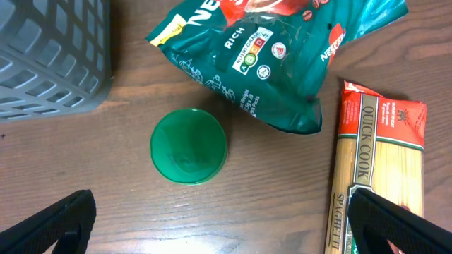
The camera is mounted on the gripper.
Distance of the spaghetti pack near (378, 176) relative to the green round lid near (188, 145)?
Answer:
approx. 193 mm
